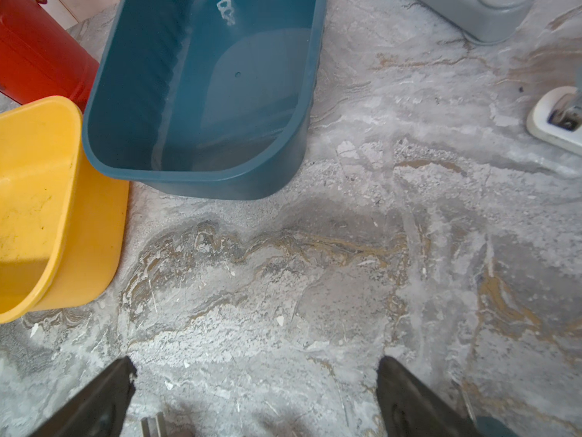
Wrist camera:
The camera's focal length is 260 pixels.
- Camera view: the yellow bin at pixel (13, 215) left or right of the gripper?
1. right
2. left
- 2.
- How far is the yellow bin beyond where the jaws currently end, along the gripper axis?
1. 20.6 centimeters
2. 44.3 centimeters
- 1.
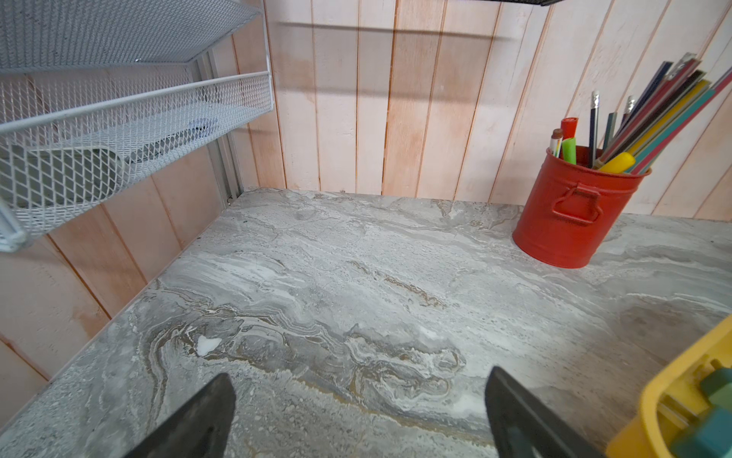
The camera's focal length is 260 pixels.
- Camera view: the yellow bin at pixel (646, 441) left or right of the gripper?
1. left
2. right
- 2.
